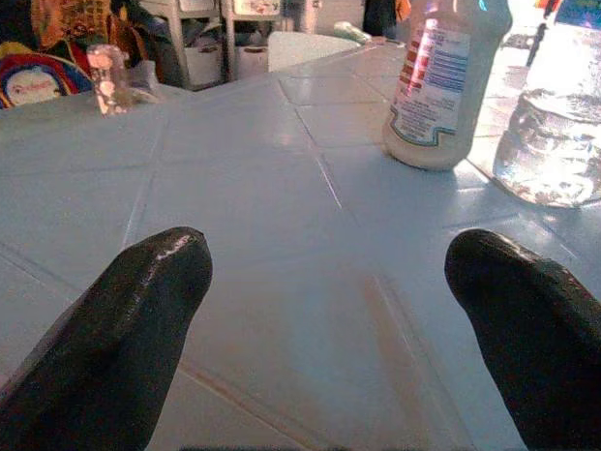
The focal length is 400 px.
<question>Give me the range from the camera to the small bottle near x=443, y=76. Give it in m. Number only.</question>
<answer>0.229</answer>
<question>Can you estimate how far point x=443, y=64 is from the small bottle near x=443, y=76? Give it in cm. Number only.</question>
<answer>0.7</answer>
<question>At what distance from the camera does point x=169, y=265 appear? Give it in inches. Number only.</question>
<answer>3.1</answer>
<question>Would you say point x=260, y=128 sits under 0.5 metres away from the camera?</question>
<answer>yep</answer>
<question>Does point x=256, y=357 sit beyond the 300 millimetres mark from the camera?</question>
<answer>nope</answer>
